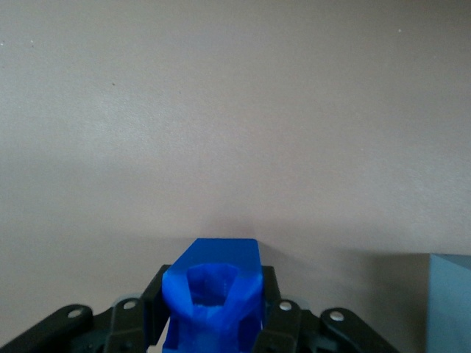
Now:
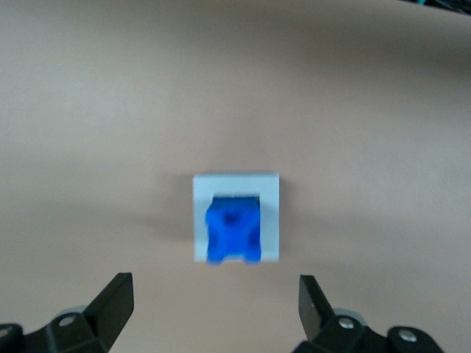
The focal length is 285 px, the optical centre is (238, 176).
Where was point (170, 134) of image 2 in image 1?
[372, 171]
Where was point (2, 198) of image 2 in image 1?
[57, 275]
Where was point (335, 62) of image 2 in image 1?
out of view
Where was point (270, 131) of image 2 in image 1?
out of view
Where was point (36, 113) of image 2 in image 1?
[130, 126]
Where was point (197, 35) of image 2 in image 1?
out of view
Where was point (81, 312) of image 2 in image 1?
on the gripper
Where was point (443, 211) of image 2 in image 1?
out of view
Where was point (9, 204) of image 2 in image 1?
[68, 285]
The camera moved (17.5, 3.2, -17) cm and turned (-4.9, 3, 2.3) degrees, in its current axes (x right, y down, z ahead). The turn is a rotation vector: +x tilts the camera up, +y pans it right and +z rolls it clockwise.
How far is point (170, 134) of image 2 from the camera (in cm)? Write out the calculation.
Match in image 1: (372, 171)
Lens distortion: small
With the camera's turn undone = (372, 171) rotated by (4.9, -3, -2.3) degrees = (354, 142)
Disparity in x = 354 - 170 = 184 px
Pixels from centre = 354 - 238 = 116 px
Depth = (focal length * move right - pixels from centre * move ahead) / disparity = (285 * 17.5 - 116 * (-17)) / 184 = (4987.5 - (-1972)) / 184 = 6959.5 / 184 = 37.8 cm
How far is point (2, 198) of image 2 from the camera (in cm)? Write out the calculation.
Match in image 1: (57, 275)
Lens distortion: small
With the camera's turn undone = (57, 275) rotated by (4.9, -3, -2.3) degrees = (44, 259)
Disparity in y = 259 - 198 = 61 px
Pixels from centre = 259 - 176 = 83 px
Depth = (focal length * move down - pixels from centre * move ahead) / disparity = (285 * 3.2 - 83 * (-17)) / 61 = (912 - (-1411)) / 61 = 2323 / 61 = 38.1 cm
